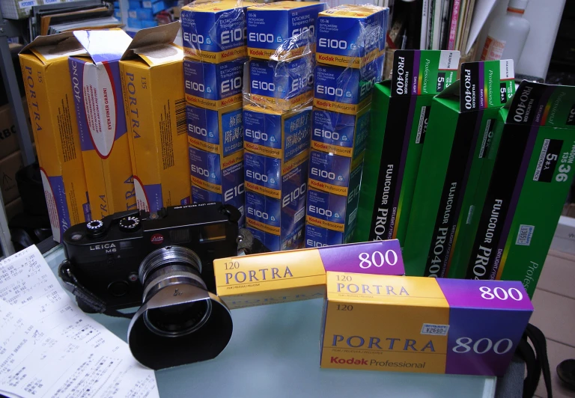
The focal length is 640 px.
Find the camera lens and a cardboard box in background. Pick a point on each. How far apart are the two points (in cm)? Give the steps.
Camera lens: pixel (171, 288), depth: about 44.2 cm
Cardboard box in background: pixel (456, 169), depth: about 47.9 cm
Gap in the image plane: about 22.4 cm
Depth gap = 47.9 - 44.2 = 3.7 cm
Straight-line distance = sqrt(gap in the image plane^2 + depth gap^2) = sqrt(22.4^2 + 3.7^2) = 22.7 cm
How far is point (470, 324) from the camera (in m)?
0.424
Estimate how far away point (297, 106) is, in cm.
51.8
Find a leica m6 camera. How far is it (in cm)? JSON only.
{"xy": [156, 277], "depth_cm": 46.0}
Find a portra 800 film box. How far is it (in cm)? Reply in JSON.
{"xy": [421, 324], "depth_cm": 42.8}
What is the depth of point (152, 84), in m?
0.509
